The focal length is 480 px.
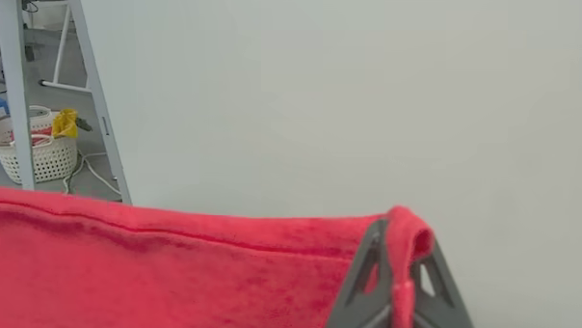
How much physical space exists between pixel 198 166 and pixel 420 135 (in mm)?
400

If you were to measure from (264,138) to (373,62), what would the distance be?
0.211 meters

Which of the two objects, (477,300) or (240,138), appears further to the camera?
(240,138)

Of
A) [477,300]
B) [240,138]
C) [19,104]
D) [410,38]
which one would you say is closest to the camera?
[410,38]

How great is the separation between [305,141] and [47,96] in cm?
226.2

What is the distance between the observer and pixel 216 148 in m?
0.742

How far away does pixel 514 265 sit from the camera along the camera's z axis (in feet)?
1.615

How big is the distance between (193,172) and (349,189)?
30.4cm

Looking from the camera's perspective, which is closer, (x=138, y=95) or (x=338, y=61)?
(x=338, y=61)

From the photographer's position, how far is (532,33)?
399 millimetres

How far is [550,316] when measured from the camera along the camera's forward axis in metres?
0.485

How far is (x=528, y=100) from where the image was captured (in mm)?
421

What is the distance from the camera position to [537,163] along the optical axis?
436mm

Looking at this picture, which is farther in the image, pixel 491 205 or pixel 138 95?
pixel 138 95

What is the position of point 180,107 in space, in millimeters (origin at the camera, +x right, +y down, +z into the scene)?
(-162, -83, 759)

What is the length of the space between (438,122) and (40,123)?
66.56 inches

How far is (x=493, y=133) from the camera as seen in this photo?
0.456 metres

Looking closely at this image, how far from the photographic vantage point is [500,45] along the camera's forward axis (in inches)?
16.59

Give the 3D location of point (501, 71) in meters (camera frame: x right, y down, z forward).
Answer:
(0.199, -0.089, 0.429)

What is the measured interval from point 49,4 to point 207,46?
2.941 m

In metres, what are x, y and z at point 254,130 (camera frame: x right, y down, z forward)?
(-0.048, -0.045, 0.674)

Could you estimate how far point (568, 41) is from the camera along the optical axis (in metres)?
0.382

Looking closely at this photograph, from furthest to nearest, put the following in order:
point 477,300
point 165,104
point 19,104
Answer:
1. point 19,104
2. point 165,104
3. point 477,300
